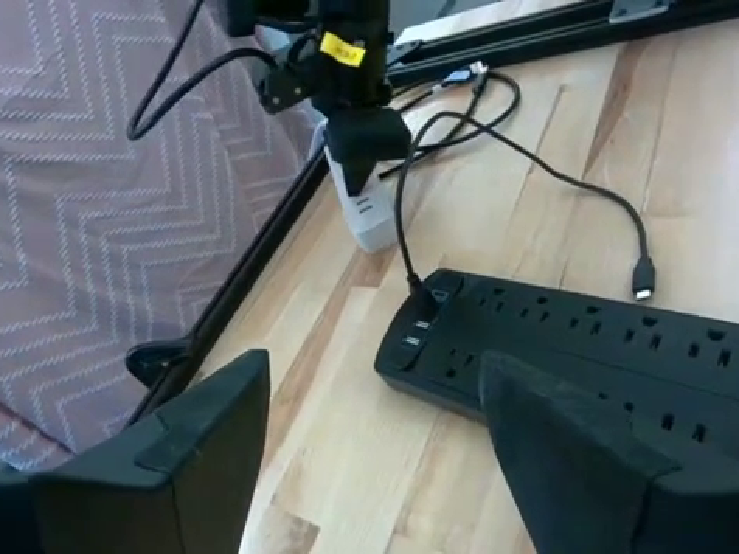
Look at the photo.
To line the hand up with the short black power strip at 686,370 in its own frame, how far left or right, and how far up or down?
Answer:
Shift 170 mm to the right and 72 mm down.
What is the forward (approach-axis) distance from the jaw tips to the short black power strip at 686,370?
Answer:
Roughly 126 mm.
